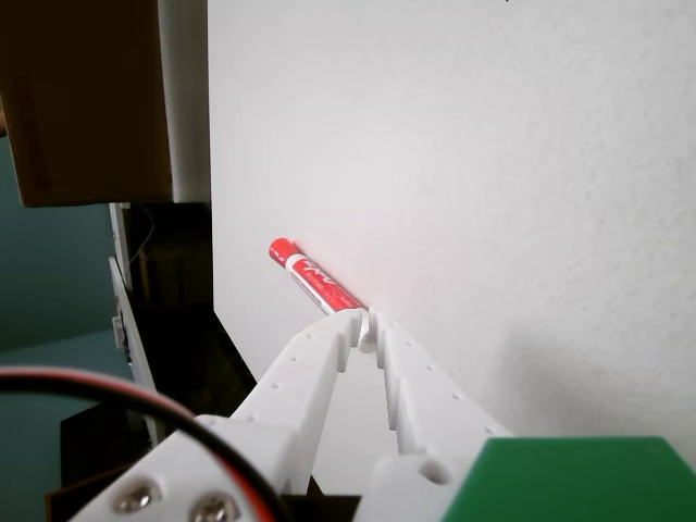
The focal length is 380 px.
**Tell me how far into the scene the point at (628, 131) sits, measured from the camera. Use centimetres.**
10.1 centimeters

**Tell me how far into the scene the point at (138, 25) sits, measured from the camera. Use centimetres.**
76.1 centimeters

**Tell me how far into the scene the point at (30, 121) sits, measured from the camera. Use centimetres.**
73.3 centimeters

